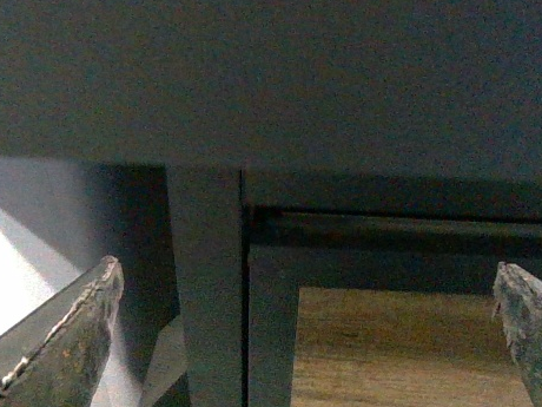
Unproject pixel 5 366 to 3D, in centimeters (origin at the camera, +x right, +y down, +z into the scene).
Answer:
(-3.8, 2.4, 6.8)

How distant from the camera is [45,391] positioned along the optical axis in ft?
0.247

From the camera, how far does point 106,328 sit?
3.72 inches

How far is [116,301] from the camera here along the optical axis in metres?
0.098

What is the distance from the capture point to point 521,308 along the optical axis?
0.306 ft

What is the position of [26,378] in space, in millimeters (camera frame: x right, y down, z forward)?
(-36, 26, 70)

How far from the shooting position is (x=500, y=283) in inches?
3.96

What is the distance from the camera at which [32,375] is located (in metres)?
0.071

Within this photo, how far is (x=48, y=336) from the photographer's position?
75 mm

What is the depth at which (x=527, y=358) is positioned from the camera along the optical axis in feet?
0.302

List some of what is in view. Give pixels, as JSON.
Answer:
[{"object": "upright post", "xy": [209, 291]}, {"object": "dark shelf panel", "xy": [278, 20]}]
